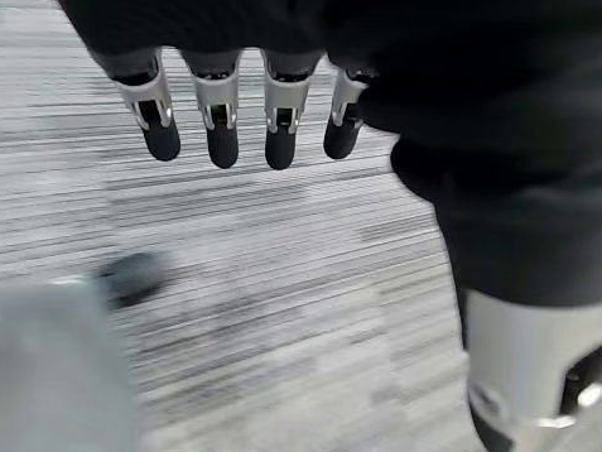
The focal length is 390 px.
Of the surface at (120, 166) and the surface at (369, 366), which has the smaller depth?
=> the surface at (120, 166)
At what distance from the camera does the surface at (375, 270) appear (millimetres)?
=> around 772 millimetres
Which is at less depth: the surface at (486, 371) or the surface at (187, 322)?
=> the surface at (486, 371)
Tell me the distance from the viewpoint to the surface at (154, 220). Use millimetres.
=> around 607 millimetres
